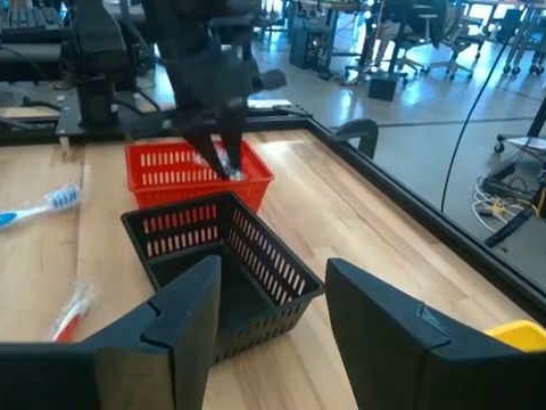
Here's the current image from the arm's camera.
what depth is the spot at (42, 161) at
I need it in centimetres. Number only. 49.3
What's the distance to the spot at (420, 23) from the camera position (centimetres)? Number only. 436.8
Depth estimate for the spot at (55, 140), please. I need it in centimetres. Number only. 54.1
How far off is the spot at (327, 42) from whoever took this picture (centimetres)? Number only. 463.6
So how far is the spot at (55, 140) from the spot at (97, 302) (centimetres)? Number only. 35.5
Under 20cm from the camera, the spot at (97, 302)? no
